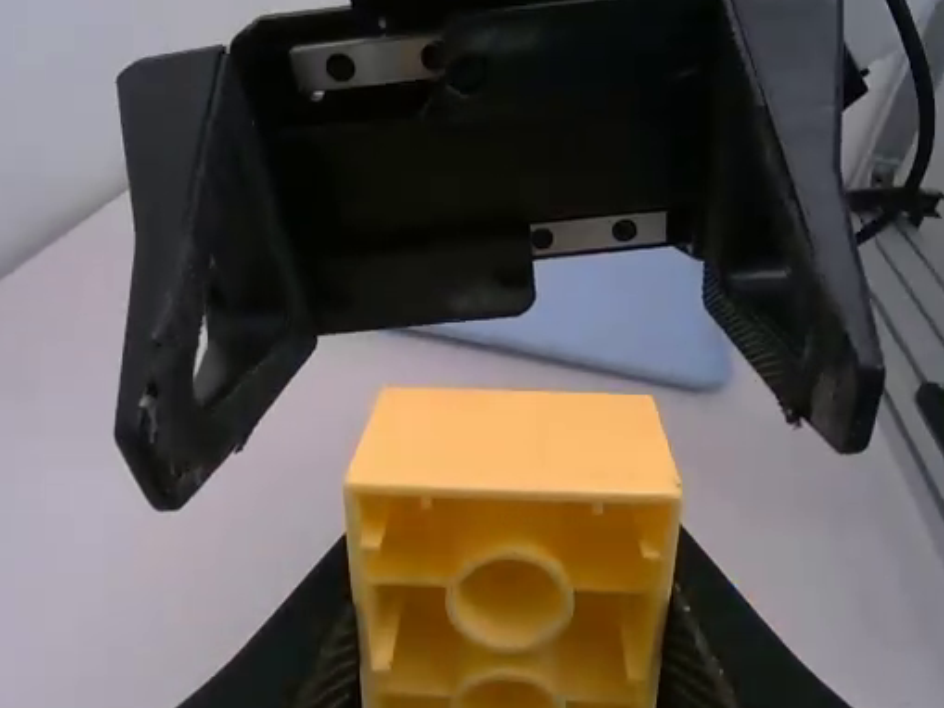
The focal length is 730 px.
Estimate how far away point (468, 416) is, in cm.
7.9
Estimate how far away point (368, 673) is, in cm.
7.7
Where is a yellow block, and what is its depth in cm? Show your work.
Position in the image: (512, 518)
Edges: (351, 562), (672, 562)
Size in pixels = 672 - 351 = 321 px
Physical size ≈ 3.3 cm
Distance from the camera = focal length · physical size / size in pixels = 730 · 3.3 / 321 = 7.5 cm
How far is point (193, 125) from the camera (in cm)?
11.6
